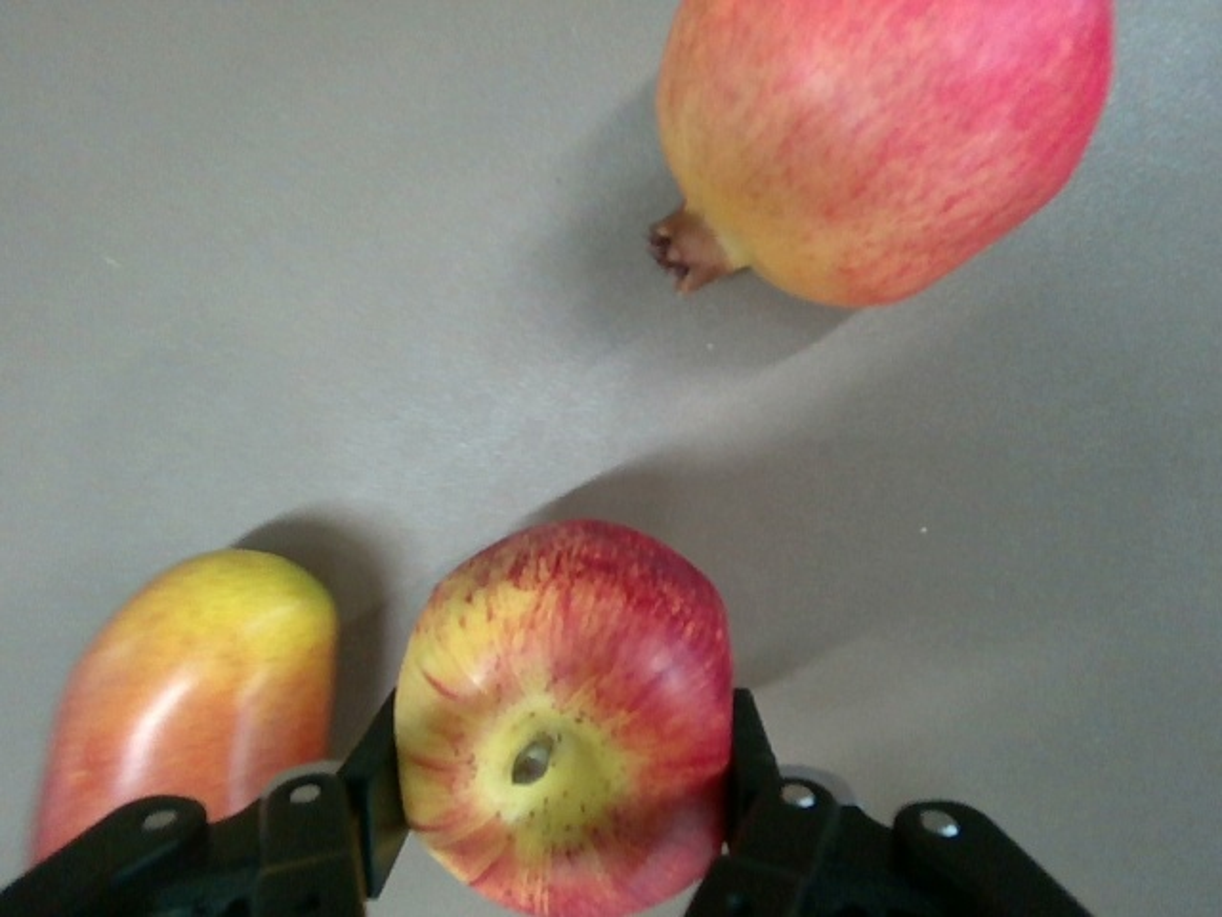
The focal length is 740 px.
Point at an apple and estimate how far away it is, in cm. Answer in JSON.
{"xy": [566, 692], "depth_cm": 12.0}
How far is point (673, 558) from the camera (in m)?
0.144
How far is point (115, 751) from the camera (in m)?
0.157
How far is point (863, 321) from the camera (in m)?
0.181
